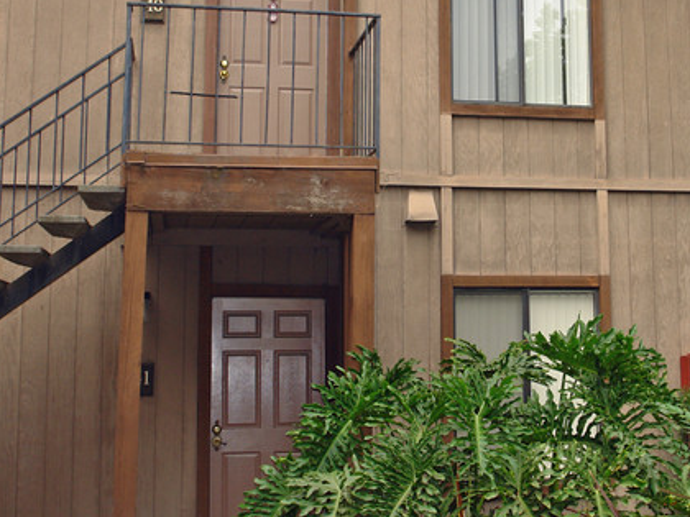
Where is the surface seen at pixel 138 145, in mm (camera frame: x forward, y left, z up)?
(9281, 1531, 859)

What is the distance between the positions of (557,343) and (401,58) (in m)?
2.89

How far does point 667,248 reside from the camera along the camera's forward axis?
922 centimetres

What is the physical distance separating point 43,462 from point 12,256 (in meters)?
2.05

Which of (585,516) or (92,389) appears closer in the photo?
(585,516)

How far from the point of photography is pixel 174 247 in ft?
31.2

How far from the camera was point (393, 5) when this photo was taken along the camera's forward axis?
29.5 feet

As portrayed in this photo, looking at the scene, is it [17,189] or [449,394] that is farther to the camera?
[17,189]

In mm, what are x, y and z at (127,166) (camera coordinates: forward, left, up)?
(7722, 1342, 581)

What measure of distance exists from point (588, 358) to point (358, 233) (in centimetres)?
177

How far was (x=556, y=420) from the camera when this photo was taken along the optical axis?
22.5 ft

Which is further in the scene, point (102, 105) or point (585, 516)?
point (102, 105)

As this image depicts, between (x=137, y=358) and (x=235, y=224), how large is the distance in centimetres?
159

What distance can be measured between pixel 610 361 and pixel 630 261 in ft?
7.80

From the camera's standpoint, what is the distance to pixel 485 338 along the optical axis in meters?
9.00

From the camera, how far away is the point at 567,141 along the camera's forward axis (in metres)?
9.16

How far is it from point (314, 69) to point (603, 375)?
3.72 m

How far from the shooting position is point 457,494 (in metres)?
6.58

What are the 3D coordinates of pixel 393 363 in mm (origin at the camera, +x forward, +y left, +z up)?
(8823, -357, -746)

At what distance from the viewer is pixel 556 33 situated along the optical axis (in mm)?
9288

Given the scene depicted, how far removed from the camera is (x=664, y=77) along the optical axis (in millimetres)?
9355
